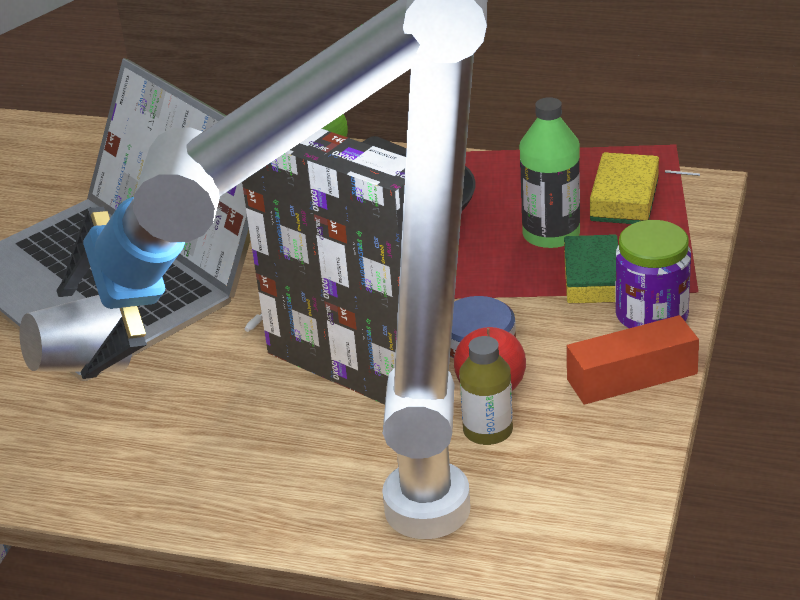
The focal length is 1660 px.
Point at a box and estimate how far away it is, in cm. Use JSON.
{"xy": [330, 258], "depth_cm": 170.7}
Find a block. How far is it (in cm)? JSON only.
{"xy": [632, 359], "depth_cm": 174.4}
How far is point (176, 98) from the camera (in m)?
2.008
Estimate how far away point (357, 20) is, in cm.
310.9
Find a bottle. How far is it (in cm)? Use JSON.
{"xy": [549, 178], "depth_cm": 193.7}
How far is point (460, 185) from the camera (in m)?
1.403
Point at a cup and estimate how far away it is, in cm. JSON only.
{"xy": [68, 335], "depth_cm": 150.5}
